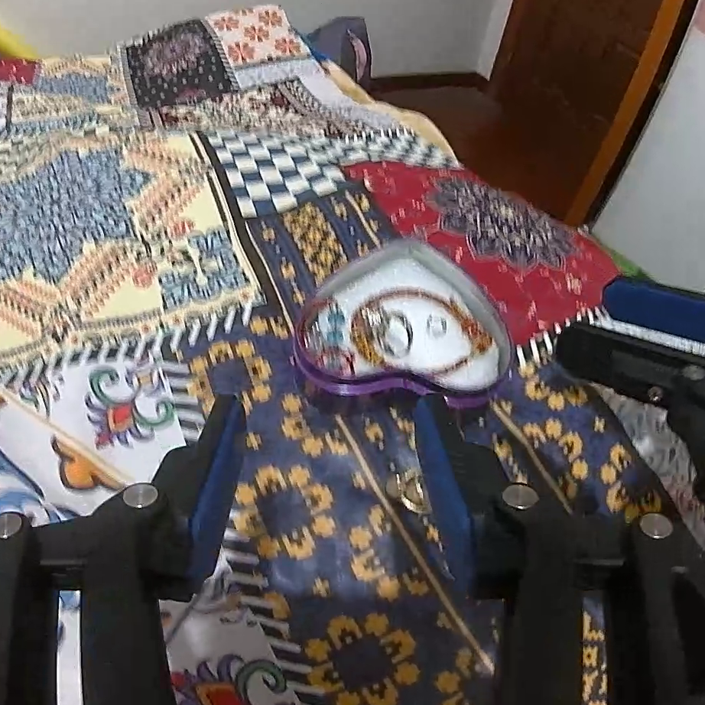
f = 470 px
The estimated width of the heart-shaped jewelry box is 3.9in.
The camera's distance to the patchwork bedspread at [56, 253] comes out to 10.1in.
The distance between the lens and the heart-shaped jewelry box is 9.1in.
